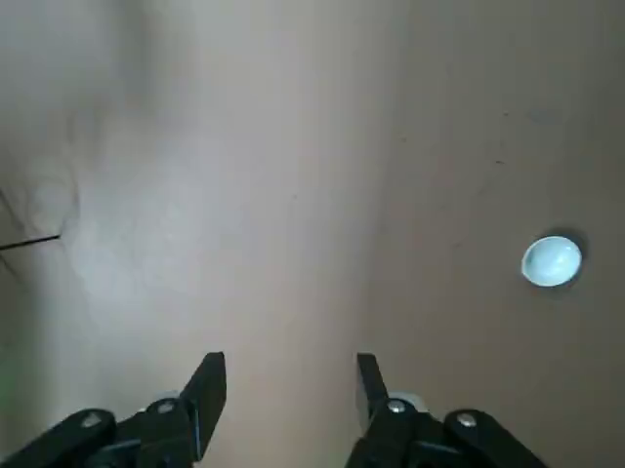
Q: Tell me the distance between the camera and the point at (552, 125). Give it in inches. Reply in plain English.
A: Depth: 17.5 inches.
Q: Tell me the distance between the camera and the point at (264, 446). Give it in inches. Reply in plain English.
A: Depth: 24.7 inches.
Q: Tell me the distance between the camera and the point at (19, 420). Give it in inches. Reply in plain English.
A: Depth: 26.5 inches.
